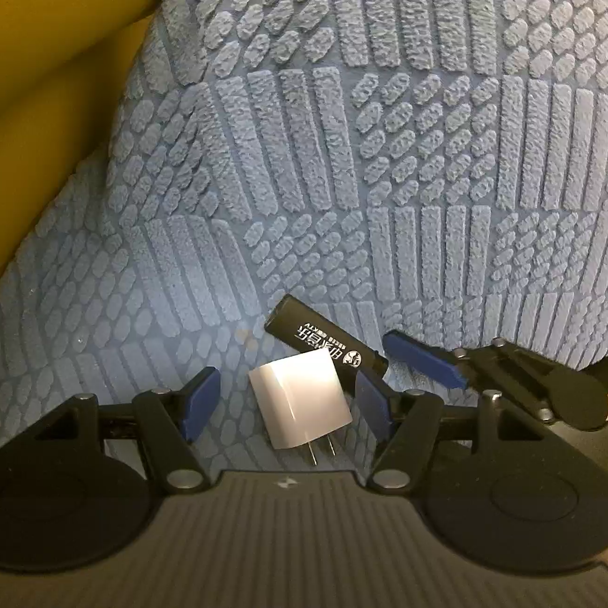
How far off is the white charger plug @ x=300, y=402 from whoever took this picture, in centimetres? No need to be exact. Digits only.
16

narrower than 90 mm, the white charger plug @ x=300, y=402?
Yes.

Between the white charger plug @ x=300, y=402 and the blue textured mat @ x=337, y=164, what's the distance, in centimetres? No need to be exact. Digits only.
11

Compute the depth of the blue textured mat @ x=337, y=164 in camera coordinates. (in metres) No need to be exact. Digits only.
0.14

